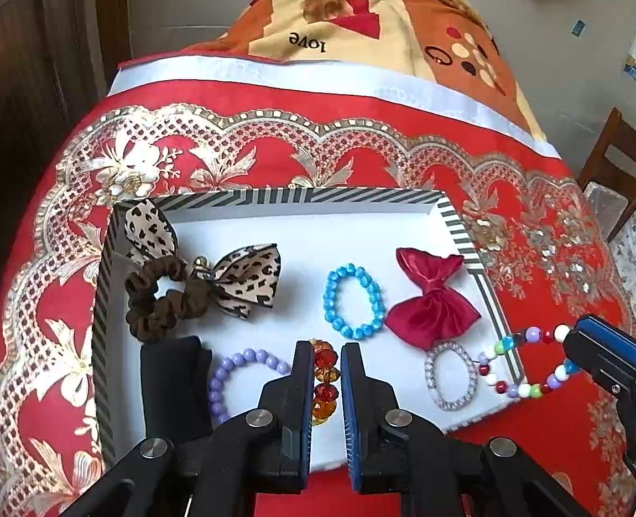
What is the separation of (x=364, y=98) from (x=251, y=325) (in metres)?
0.30

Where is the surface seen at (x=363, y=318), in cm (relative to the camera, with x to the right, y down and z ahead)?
(3.8, 5.0, 28.2)

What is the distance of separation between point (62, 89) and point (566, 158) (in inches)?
54.04

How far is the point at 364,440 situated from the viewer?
0.07 m

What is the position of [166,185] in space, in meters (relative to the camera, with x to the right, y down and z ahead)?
(-0.156, -0.076, 0.321)

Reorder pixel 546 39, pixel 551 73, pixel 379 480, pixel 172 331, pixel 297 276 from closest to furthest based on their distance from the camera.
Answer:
pixel 379 480 → pixel 172 331 → pixel 297 276 → pixel 546 39 → pixel 551 73

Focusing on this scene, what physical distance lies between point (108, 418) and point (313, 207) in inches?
9.88

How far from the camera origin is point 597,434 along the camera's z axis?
0.841 feet

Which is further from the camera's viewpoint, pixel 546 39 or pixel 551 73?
pixel 551 73

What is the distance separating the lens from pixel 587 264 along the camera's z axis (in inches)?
16.03

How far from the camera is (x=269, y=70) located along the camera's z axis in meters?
0.38

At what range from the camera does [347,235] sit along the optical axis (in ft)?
1.07

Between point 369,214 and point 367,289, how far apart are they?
0.09 m

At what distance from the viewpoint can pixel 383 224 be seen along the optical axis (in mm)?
344

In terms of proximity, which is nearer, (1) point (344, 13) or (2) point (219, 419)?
(2) point (219, 419)

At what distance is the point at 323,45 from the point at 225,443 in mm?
469

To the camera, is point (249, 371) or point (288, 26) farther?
point (288, 26)

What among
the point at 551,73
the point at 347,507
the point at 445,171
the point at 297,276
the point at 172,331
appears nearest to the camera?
the point at 347,507

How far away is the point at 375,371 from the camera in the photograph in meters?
0.26

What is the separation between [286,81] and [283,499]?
0.42 m

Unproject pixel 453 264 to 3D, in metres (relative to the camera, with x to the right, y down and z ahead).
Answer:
(0.125, 0.005, 0.299)

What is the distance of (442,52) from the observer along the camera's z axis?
0.47m

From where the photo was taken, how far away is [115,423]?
7.20 inches
